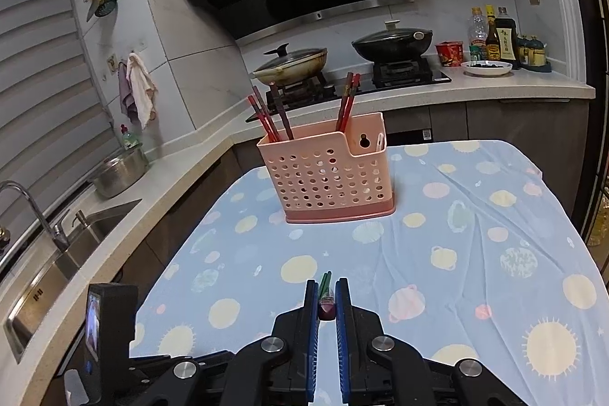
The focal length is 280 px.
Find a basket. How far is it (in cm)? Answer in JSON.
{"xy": [327, 175], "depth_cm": 40.4}
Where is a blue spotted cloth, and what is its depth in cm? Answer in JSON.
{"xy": [479, 266], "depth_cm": 30.1}
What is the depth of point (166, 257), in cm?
63.6
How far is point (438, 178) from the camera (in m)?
0.470
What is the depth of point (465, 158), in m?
0.497
